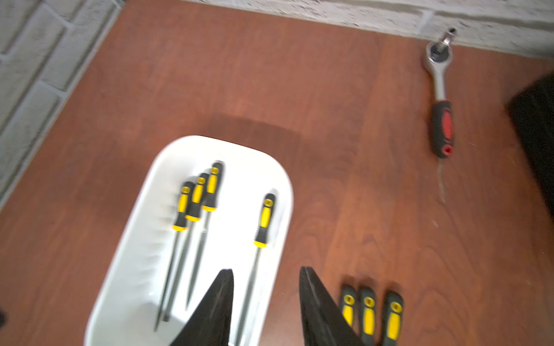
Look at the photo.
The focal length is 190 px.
What's the camera depth reading for pixel (499,296)? Round it.
8 inches.
Report the point-to-point distance between pixel (499,296) and pixel (458,51). Round it.
12 inches.
Let me know whether pixel (159,260) is farther from the camera than 6 inches. Write 1 for yes and 0 for no.
1
What is the depth separation between pixel (296,181) and pixel (196,80), the farther of the two? Round it.
3 inches.
Estimate depth: pixel (458,51). Round it.
11 inches.
What's the distance from my viewpoint to pixel (274,102)? Round it.
12 inches.
Camera-to-pixel (160,60) range? Round it.
14 inches.
